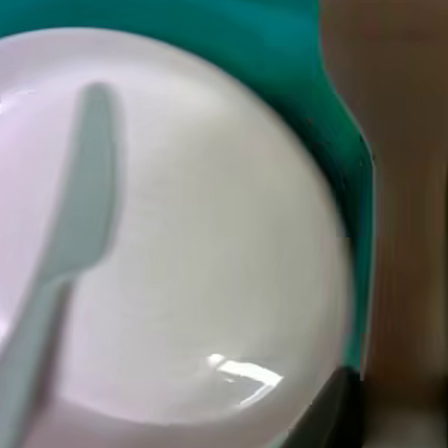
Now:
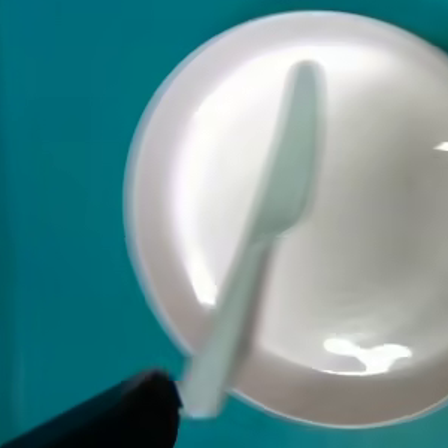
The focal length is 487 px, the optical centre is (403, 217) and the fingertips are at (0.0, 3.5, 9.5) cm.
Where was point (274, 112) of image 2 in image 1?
[63, 139]
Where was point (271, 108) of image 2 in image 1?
[58, 133]
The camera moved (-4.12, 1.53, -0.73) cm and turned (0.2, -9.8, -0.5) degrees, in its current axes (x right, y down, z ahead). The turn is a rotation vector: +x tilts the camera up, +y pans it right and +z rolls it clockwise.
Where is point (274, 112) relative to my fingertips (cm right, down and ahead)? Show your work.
Same point in image 1: (63, 139)
Lens distortion: small
Without the rotation = (63, 139) rotated by (-0.2, 9.8, 0.5) degrees = (175, 146)
Shift in x = 175 - 274 = -99 px
Pixels from centre = 175 - 403 = -228 px
Depth = (focal length * move right - pixels from centre * move ahead) / shift = (487 * (-4.12) - (-228) * (-0.73)) / (-99) = (-2006.44 - 166.44) / (-99) = -2172.88 / (-99) = 21.9 cm
Right of the camera = (x - centre x) * depth / focal length = (274 - 403) * 21.9 / 487 = -5.8 cm
Down from the camera = (y - centre y) * depth / focal length = (112 - 217) * 21.9 / 487 = -4.7 cm
Offset = (right, down, depth) - fingertips = (-5.8, -4.7, 21.9) - (0.0, 3.5, 9.5) = (-5.8, -8.2, 12.4) cm
Is that point where the fingertips would close? no
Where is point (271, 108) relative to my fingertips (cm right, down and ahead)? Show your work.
Same point in image 1: (58, 133)
Lens distortion: small
Without the rotation = (58, 133) rotated by (-0.2, 9.8, 0.5) degrees = (171, 140)
Shift in x = 171 - 271 = -100 px
Pixels from centre = 171 - 403 = -232 px
Depth = (focal length * move right - pixels from centre * move ahead) / shift = (487 * (-4.12) - (-232) * (-0.73)) / (-100) = (-2006.44 - 169.36) / (-100) = -2175.8 / (-100) = 21.8 cm
Right of the camera = (x - centre x) * depth / focal length = (271 - 403) * 21.8 / 487 = -5.9 cm
Down from the camera = (y - centre y) * depth / focal length = (108 - 217) * 21.8 / 487 = -4.9 cm
Offset = (right, down, depth) - fingertips = (-5.9, -4.9, 21.8) - (0.0, 3.5, 9.5) = (-5.9, -8.4, 12.3) cm
Is that point where the fingertips would close? no
